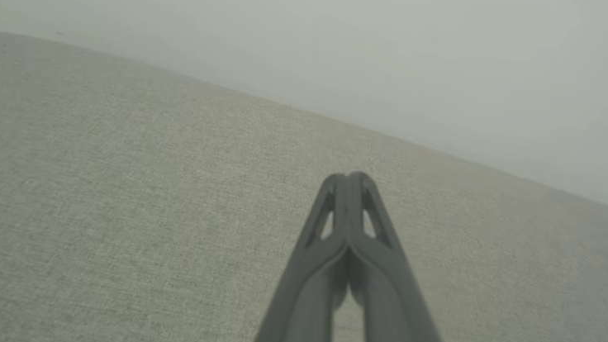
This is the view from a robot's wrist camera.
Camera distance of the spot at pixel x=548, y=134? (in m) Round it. About 0.65 m
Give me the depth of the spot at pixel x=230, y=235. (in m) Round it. About 0.28 m
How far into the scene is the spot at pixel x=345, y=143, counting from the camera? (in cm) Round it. About 44 cm
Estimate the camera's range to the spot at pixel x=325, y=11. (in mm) About 585 mm
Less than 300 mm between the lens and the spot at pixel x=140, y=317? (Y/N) Y
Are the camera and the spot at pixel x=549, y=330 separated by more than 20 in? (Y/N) N
